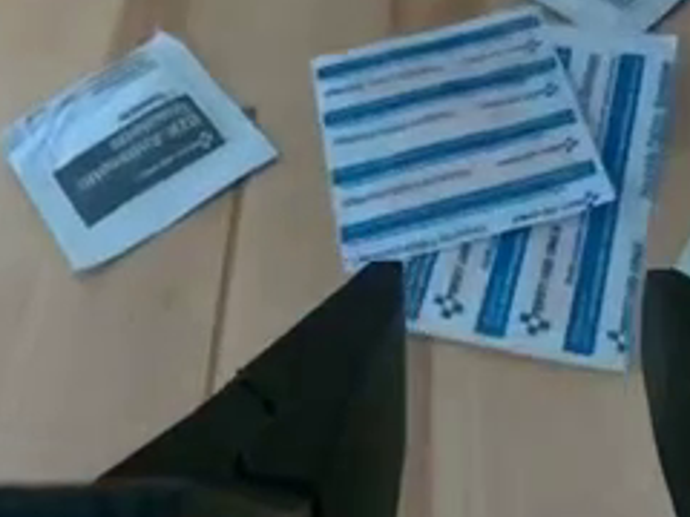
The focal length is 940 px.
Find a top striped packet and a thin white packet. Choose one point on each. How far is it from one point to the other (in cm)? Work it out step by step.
Top striped packet: pixel (461, 150), depth ≈ 21.4 cm
Thin white packet: pixel (142, 139), depth ≈ 22.3 cm
Difference across the image ≈ 7.6 cm
Depth difference = 22.3 - 21.4 = 0.9 cm
Distance = √(difference across the image² + depth difference²) = √(7.6² + 0.9²) = 7.7 cm
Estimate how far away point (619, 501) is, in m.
0.164
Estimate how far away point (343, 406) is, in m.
0.071
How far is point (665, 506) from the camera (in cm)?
16.3
